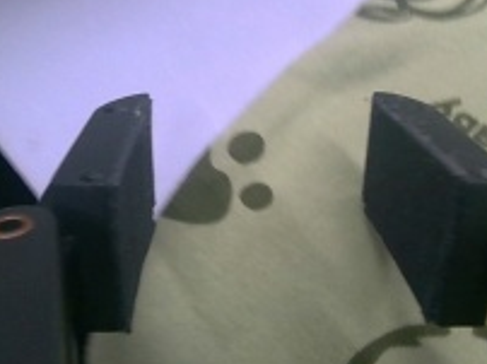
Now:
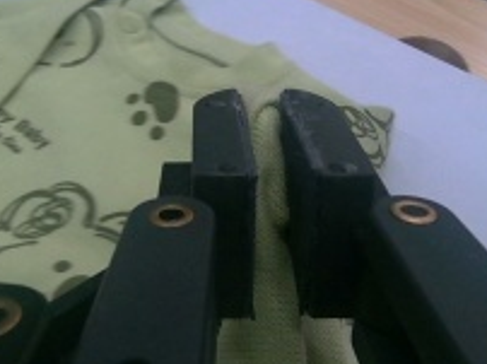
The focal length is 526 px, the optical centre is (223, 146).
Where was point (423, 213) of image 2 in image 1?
on the gripper
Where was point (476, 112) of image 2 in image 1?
out of view
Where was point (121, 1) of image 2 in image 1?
out of view
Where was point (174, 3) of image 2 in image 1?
out of view
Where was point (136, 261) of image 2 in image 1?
on the gripper
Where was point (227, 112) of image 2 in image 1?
on the gripper
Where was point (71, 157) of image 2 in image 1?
out of view
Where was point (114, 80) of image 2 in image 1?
out of view
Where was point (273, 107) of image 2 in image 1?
moved
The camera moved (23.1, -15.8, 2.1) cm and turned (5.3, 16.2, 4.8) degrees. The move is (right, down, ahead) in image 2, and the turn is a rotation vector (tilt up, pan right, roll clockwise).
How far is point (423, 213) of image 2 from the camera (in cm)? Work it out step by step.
Same point in image 1: it moves with the camera, so can't triangulate
Depth ≈ 7.7 cm
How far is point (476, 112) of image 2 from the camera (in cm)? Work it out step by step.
Same point in image 1: out of view, so can't triangulate
Depth ≈ 26.3 cm
